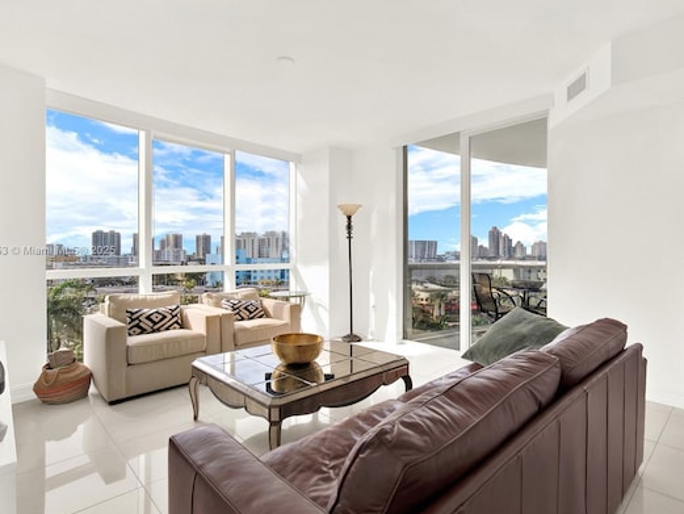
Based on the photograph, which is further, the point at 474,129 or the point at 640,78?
the point at 474,129

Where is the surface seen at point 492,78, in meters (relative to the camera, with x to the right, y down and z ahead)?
(1.22, -1.45, 3.23)

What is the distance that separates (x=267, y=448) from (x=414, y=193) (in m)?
3.45

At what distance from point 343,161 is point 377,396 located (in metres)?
3.30

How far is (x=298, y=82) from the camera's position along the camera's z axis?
340 cm

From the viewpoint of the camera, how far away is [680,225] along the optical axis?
9.49ft

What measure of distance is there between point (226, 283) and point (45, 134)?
2317 millimetres

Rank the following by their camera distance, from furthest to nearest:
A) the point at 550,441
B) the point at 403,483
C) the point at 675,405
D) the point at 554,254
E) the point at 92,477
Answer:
1. the point at 554,254
2. the point at 675,405
3. the point at 92,477
4. the point at 550,441
5. the point at 403,483

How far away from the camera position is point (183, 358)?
138 inches

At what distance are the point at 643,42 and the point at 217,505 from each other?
3231mm

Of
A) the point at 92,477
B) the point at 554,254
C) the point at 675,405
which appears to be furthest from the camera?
the point at 554,254

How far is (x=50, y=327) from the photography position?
12.5ft

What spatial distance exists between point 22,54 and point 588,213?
4498 millimetres

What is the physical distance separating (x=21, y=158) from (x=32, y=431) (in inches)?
79.3

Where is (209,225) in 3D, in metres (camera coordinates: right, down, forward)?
(-1.55, -0.38, 4.96)

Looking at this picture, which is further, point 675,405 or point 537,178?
point 537,178

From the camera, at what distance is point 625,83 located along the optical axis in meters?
2.54

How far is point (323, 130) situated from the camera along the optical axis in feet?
15.5

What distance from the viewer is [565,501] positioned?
3.93ft

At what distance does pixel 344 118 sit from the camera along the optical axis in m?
4.29

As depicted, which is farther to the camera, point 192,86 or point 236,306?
point 236,306

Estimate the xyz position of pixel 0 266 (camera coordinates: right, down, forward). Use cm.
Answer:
(-252, 6, 322)

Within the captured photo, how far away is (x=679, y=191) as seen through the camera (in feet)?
9.48
